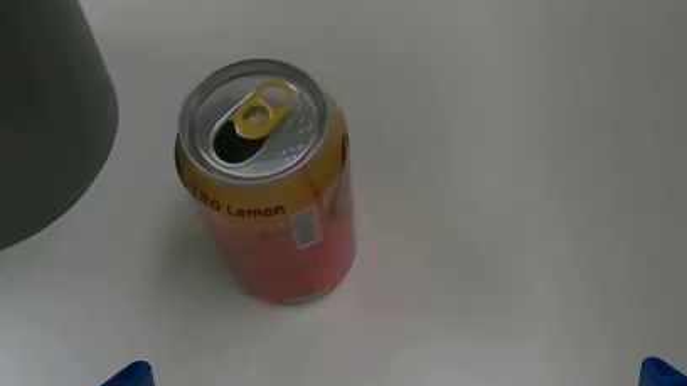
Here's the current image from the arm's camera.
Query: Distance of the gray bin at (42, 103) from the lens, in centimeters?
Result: 30.4cm or so.
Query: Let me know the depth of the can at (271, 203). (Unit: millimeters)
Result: The depth is 238mm.
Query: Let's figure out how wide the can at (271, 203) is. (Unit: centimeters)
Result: 6.2cm or so.
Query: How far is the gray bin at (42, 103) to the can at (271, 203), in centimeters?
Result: ~14.4cm
